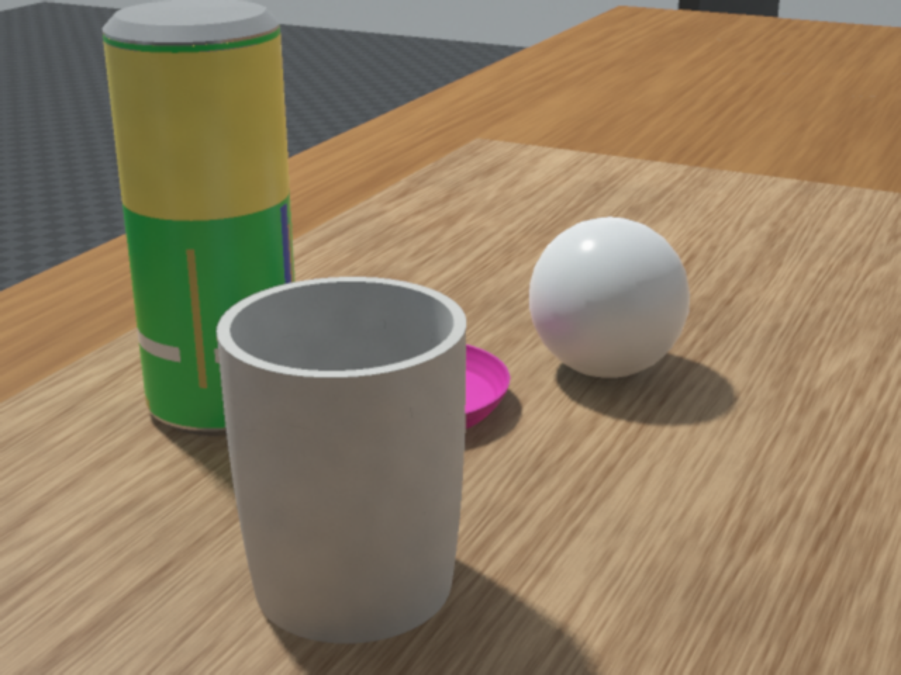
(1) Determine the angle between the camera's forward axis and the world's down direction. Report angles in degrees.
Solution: 66°
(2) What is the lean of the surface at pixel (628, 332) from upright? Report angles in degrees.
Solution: 1°
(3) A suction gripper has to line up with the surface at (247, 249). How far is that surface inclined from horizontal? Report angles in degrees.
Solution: 90°
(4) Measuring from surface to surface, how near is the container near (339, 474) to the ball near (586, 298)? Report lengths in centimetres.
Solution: 9.7 cm
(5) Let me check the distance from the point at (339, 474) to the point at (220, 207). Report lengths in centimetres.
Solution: 12.2 cm
